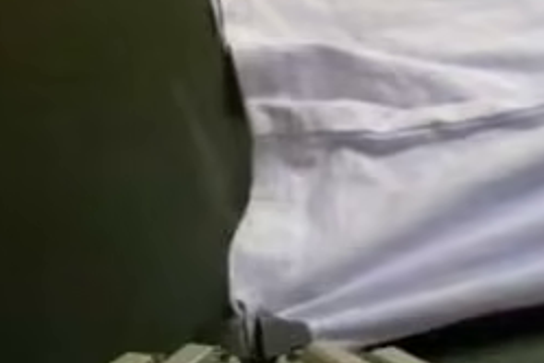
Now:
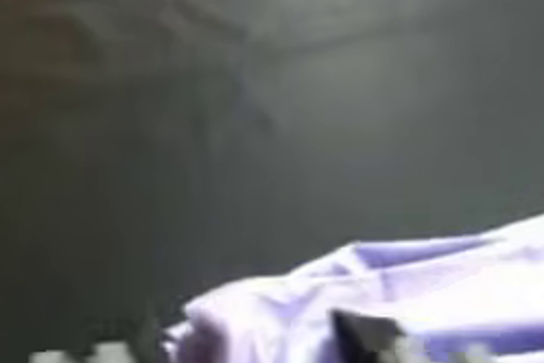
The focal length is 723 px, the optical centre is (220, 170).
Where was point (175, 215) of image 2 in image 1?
[197, 18]
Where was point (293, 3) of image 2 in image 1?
out of view
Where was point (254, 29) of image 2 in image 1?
out of view
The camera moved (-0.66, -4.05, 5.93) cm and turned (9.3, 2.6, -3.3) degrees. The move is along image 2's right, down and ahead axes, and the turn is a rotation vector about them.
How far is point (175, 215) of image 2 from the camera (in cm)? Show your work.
In image 1: (197, 18)
Lens distortion: small
With the camera's turn undone = (197, 18) rotated by (-9.3, -2.6, 3.3) degrees = (170, 135)
Parallax in y = 135 − 215 = -80 px
Pixels from centre = 135 − 170 = -35 px
Depth = (focal length × move down − pixels from centre × move ahead) / parallax = (723 × (-4.05) − (-35) × 5.93) / (-80) = (-2928.15 − (-207.55)) / (-80) = -2720.6 / (-80) = 34.0 cm
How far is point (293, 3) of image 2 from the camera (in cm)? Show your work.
In image 1: out of view, so can't triangulate
Estimated depth ≈ 49.2 cm
